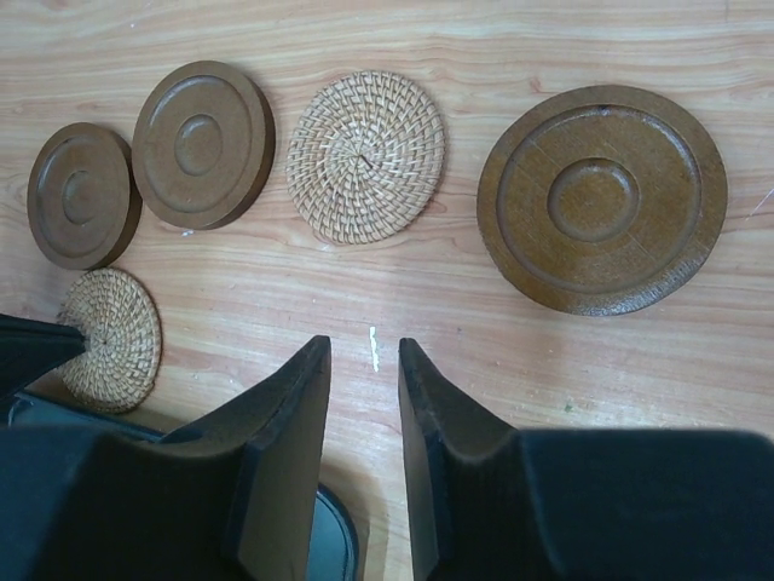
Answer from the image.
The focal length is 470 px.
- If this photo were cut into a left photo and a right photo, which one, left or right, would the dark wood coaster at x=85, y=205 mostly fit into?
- left
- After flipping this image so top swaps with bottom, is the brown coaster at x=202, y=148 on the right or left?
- left
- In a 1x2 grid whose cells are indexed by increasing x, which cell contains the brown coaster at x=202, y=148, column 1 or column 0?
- column 0
